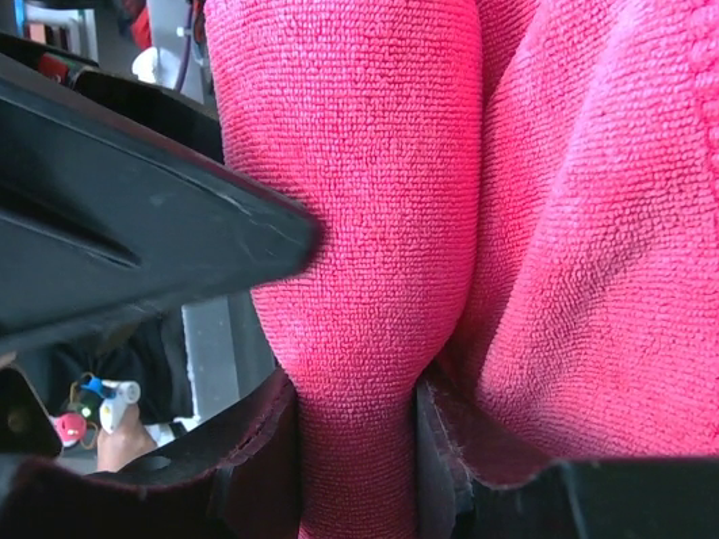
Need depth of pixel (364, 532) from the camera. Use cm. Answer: 11.3
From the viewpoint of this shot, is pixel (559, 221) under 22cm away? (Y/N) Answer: Y
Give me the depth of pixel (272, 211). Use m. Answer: 0.099
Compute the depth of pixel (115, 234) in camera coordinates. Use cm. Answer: 10.3
